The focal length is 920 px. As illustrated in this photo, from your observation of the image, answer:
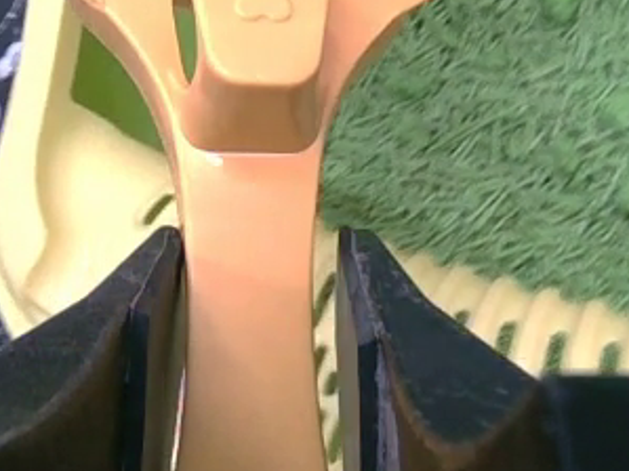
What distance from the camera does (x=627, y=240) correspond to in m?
0.276

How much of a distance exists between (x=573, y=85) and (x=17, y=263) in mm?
182

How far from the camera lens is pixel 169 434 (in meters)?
0.119

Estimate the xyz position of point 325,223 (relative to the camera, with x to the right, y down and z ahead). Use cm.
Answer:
(0.4, -0.5, 32.4)

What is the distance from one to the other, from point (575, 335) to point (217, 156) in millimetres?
116

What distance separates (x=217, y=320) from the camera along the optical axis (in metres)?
0.125

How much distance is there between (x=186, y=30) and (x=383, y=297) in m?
0.055

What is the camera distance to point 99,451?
7.9 cm

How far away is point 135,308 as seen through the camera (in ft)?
0.351

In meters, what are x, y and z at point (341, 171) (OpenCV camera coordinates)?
(0.010, -0.023, 0.320)

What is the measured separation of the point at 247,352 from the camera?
0.124 meters

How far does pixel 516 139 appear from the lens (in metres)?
0.298

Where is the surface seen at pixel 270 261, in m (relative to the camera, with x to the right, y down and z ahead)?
(-0.006, 0.003, 0.128)

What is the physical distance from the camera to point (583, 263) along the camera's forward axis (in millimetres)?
282

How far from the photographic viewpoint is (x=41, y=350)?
95 millimetres

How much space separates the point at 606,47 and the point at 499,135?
0.045 m
